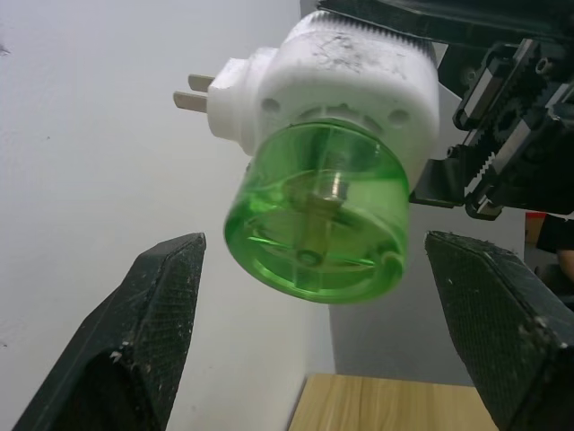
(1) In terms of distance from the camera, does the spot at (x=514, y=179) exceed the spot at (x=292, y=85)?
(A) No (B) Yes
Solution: B
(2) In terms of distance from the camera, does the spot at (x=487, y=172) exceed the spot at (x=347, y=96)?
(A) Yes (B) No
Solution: A
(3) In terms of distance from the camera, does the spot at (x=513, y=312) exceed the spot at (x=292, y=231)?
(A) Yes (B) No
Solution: B
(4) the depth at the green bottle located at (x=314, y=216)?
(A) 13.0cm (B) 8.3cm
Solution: B
